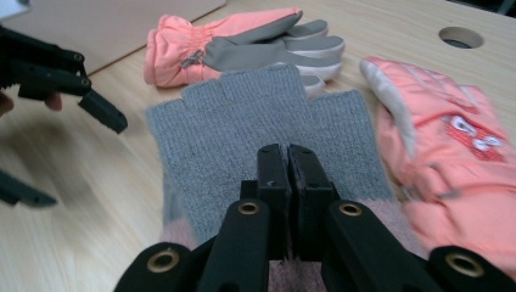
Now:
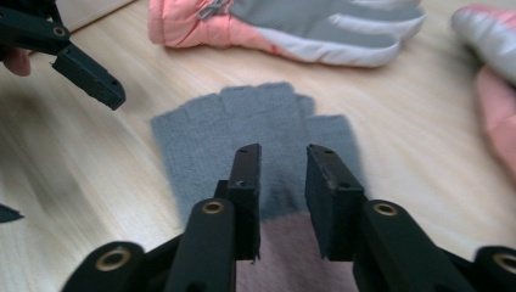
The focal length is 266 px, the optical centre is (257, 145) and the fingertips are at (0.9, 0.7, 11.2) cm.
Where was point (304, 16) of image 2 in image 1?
[256, 64]
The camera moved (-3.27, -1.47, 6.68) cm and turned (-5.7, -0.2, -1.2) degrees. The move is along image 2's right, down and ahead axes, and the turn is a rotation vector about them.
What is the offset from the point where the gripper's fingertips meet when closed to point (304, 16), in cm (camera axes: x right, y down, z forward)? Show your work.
Match in image 1: (256, 64)
Lens distortion: small
Corrected for the turn = (256, 64) rotated by (5.7, 0.2, 1.2) degrees = (259, 34)
Disparity in x = 259 - 304 = -45 px
Pixels from centre = 259 - 257 = 2 px
Depth = (focal length * move right - pixels from centre * move ahead) / disparity = (266 * (-3.27) - 2 * 6.68) / (-45) = (-869.82 - 13.36) / (-45) = -883.18 / (-45) = 19.6 cm
Right of the camera = (x - centre x) * depth / focal length = (304 - 257) * 19.6 / 266 = 3.5 cm
Down from the camera = (y - centre y) * depth / focal length = (16 - 145) * 19.6 / 266 = -9.5 cm
Offset = (right, down, depth) - fingertips = (3.5, -9.5, 19.6) - (0.9, 0.7, 11.2) = (2.6, -10.2, 8.4) cm
Is that point where the fingertips would close? no
